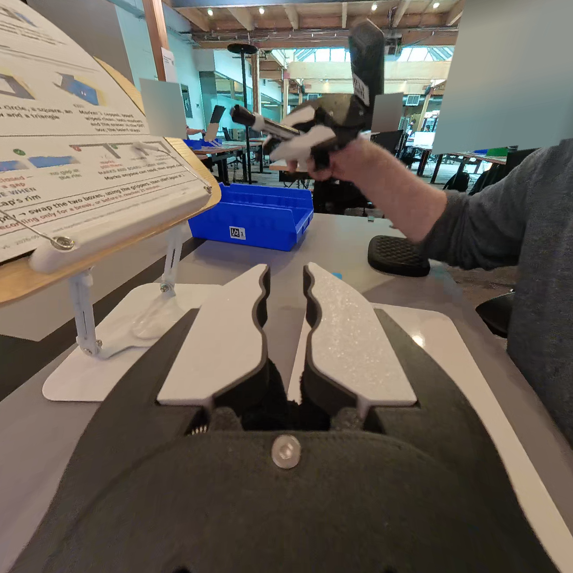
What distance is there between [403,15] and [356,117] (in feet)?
24.486

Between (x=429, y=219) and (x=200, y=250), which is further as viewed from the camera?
(x=200, y=250)

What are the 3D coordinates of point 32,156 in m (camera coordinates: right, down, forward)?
(-0.209, -0.107, 0.198)

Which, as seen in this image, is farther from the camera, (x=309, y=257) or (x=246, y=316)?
(x=309, y=257)

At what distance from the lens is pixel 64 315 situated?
0.367 metres

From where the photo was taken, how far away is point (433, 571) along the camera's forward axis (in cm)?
3.6

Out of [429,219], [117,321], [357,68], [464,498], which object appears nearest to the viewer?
[464,498]

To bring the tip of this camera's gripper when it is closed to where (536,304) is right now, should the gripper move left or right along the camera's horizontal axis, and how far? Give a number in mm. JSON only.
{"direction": "right", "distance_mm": 299}

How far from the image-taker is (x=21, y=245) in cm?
16.1

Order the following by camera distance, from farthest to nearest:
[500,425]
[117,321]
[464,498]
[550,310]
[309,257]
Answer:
1. [309,257]
2. [117,321]
3. [550,310]
4. [500,425]
5. [464,498]

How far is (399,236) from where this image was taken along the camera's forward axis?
0.688 metres

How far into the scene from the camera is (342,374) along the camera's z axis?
0.225ft

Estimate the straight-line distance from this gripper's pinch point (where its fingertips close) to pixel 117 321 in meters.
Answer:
0.330

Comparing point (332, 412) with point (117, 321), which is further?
point (117, 321)

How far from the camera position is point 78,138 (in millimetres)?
237

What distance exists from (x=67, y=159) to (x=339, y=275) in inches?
16.54

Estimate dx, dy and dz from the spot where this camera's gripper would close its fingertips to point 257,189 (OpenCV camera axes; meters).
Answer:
(-0.088, -0.278, 0.572)

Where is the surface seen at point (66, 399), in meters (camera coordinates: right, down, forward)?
(-0.232, 0.119, 0.253)

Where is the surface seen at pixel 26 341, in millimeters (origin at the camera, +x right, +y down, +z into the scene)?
(-350, 74, 323)

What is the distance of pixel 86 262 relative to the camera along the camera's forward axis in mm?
193

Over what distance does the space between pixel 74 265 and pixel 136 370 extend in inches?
6.73

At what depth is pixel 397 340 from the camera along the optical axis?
80 millimetres

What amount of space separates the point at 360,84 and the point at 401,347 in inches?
14.93

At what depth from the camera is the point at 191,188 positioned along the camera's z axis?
32.0 cm

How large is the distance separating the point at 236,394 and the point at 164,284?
376mm

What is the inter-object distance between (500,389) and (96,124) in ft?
1.786

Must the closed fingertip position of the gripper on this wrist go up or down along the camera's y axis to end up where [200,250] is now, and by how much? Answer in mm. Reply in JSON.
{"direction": "up", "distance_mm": 76}
